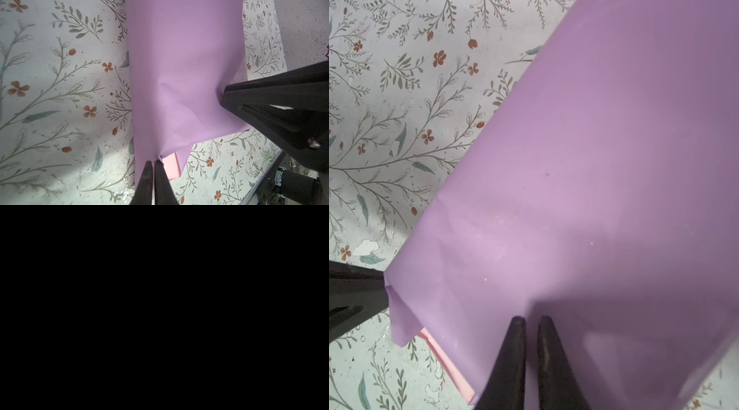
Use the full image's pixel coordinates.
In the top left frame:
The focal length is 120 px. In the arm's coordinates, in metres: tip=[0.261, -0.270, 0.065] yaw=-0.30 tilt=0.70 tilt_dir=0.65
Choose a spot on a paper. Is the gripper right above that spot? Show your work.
Paper: at (178, 71)
Spot straight below the gripper: (133, 148)
Gap right in the picture: about 0.016 m
Gap up in the picture: about 0.074 m
Picture right, in the arm's axes = (cos(yaw), sin(yaw)) = (cos(-0.30), sin(-0.30)) = (0.955, -0.296)
Picture up, in the arm's axes = (-sin(yaw), cos(yaw)) = (0.296, 0.955)
Move = gap right * picture right + gap up * picture up = 0.016 * (0.955, -0.296) + 0.074 * (0.296, 0.955) = (0.037, 0.066) m
Goal = tip + move = (0.261, -0.270) + (0.037, 0.066) = (0.298, -0.204) m
Length of the move = sqrt(0.037^2 + 0.066^2) = 0.076 m
Lined up (within 0.02 m)? 0.076 >= 0.02, so no
